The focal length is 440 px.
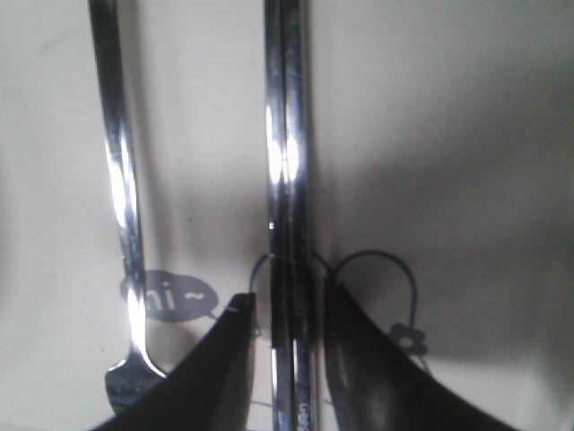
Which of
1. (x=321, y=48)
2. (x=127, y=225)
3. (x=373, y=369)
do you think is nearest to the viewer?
(x=373, y=369)

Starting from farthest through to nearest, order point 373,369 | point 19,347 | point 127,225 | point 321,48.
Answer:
point 19,347, point 127,225, point 321,48, point 373,369

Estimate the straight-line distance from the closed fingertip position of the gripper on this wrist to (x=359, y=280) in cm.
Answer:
2.2

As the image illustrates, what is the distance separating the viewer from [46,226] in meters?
0.14

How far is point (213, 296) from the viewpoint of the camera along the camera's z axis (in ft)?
0.44

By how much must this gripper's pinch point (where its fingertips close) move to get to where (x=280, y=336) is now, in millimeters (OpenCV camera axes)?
(-4, 7, 15)

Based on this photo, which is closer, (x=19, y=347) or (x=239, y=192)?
(x=239, y=192)

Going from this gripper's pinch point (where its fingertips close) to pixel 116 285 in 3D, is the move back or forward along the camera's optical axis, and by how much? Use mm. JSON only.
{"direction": "forward", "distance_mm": 25}

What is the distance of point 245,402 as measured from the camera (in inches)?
3.97

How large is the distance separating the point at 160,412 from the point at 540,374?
0.10 m

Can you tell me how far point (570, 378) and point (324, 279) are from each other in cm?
7.1

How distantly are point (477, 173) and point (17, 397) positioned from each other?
0.586 feet

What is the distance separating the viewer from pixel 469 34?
0.10 m

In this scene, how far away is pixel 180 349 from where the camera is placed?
0.14m

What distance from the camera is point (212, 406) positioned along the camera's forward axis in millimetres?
68

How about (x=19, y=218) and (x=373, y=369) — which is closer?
(x=373, y=369)

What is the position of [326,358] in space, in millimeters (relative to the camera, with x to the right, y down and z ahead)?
(12, 43, 124)

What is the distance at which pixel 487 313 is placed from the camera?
0.12m

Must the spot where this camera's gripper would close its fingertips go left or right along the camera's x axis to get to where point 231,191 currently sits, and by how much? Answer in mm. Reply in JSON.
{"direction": "left", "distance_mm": 17}

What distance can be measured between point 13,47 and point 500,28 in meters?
0.12

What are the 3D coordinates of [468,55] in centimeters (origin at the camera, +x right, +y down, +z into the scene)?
(4.1, -3.3, 9.9)

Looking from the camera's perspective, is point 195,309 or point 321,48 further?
point 195,309

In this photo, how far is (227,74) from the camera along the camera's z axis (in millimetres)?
112

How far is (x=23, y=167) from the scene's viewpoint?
133 mm

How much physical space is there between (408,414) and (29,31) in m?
0.13

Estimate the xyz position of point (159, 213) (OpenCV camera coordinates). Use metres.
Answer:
(-0.036, 0.002, 0.129)

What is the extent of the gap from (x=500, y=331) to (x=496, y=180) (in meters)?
0.04
